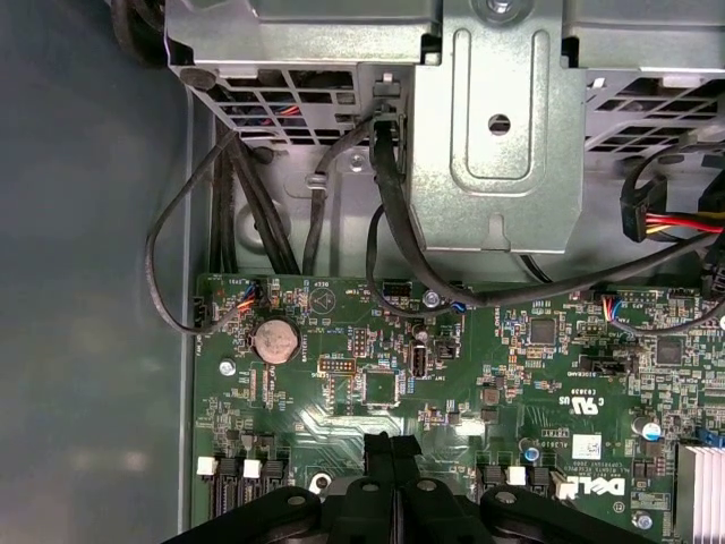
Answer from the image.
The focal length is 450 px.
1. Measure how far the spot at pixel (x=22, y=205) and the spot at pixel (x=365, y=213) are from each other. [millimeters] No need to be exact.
approx. 143 mm
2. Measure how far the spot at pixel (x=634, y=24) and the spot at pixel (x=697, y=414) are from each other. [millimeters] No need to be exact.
approx. 174 mm
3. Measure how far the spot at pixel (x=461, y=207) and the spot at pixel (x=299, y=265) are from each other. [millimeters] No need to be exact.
approx. 118 mm
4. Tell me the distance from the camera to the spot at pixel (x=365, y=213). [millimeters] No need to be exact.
approx. 223 mm
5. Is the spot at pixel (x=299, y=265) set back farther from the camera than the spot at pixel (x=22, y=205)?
yes
